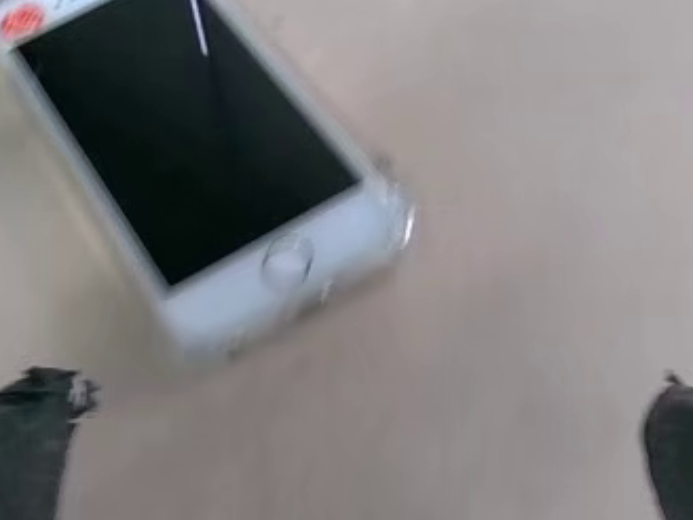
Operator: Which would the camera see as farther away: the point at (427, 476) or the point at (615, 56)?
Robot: the point at (615, 56)
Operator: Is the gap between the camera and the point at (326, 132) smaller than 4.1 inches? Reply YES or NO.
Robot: NO
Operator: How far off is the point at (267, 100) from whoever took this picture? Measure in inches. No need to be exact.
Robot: 8 inches
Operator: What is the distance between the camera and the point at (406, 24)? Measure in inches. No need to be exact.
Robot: 9 inches
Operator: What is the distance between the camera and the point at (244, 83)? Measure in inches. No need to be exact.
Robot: 8 inches
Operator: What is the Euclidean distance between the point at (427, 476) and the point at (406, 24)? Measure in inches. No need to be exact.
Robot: 5 inches
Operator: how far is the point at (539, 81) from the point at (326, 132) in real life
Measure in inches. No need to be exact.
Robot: 2 inches
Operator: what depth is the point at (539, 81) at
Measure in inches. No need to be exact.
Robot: 8 inches
